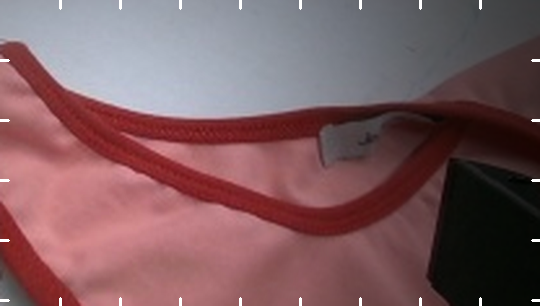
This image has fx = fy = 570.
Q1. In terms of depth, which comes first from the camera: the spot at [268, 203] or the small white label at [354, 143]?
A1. The spot at [268, 203]

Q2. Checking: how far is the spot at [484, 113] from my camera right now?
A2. 22.2 cm

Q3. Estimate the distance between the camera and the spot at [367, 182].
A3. 20.7 cm

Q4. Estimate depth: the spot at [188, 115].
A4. 20.2 cm

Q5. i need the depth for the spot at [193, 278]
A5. 16.1 cm

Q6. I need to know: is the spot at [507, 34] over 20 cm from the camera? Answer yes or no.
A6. Yes

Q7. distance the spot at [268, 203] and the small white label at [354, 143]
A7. 4.8 cm

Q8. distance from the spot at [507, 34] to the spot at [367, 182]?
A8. 14.9 cm

